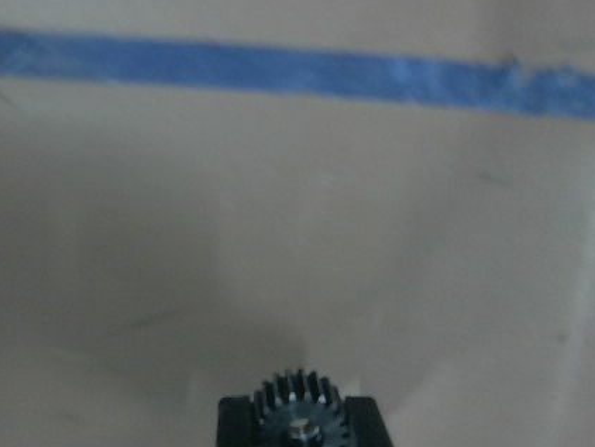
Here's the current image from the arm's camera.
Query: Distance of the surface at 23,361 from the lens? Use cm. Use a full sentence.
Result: The camera is separated from the surface at 23,361 by 16.4 cm.
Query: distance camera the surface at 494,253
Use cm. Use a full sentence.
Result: The z-distance from the camera to the surface at 494,253 is 16.1 cm.
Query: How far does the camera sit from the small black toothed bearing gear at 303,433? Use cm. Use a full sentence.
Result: In this image, the depth of the small black toothed bearing gear at 303,433 is roughly 14.1 cm.
